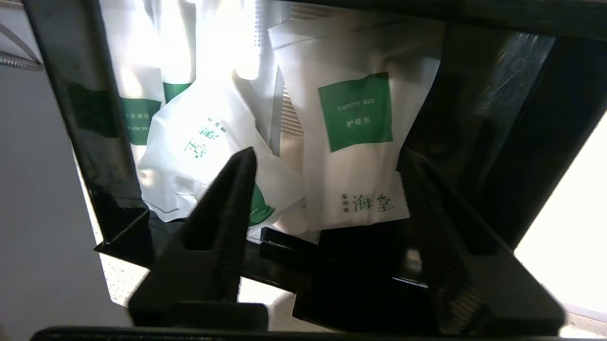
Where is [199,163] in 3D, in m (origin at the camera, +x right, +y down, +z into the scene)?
(-0.053, -0.006, 0.155)

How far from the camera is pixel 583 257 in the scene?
0.16 meters

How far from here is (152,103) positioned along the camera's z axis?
0.16 metres

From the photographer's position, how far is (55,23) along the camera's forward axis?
0.445 feet

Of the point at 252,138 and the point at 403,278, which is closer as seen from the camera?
the point at 252,138

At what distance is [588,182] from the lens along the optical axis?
0.473 ft

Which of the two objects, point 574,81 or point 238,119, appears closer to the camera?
point 574,81

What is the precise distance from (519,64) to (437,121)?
3.6cm

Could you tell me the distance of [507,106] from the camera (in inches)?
4.98

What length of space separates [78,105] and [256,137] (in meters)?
0.09

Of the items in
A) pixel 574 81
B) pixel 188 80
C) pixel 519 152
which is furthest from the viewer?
pixel 188 80

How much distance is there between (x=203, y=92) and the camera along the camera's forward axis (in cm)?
14.3

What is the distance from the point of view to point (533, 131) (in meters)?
0.12

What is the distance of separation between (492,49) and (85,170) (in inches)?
7.82

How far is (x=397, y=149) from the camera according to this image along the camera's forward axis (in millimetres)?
138

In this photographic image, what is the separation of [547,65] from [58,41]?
20.5 cm

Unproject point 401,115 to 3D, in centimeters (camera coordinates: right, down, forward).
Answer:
(4.1, -2.6, 13.1)

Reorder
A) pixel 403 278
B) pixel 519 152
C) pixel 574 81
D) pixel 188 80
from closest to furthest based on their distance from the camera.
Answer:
pixel 574 81 < pixel 519 152 < pixel 188 80 < pixel 403 278

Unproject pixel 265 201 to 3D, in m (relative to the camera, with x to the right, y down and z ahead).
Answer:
(-0.018, 0.012, 0.146)

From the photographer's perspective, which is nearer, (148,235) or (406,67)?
(406,67)

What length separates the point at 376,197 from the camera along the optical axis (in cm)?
14.2

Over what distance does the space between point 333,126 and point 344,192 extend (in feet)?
0.10

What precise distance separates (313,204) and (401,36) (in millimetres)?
81
